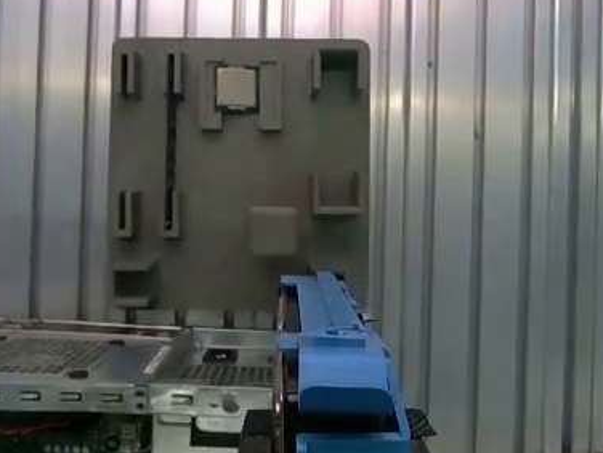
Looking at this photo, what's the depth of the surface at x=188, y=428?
36.1 centimeters.

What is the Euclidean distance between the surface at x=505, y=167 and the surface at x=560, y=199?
5.2 centimeters.

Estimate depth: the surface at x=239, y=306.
51.2 centimeters.

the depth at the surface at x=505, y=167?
52.1 centimeters.

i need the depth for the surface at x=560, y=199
52.3 centimeters.

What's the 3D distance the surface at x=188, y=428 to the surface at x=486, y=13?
39.3 centimeters.

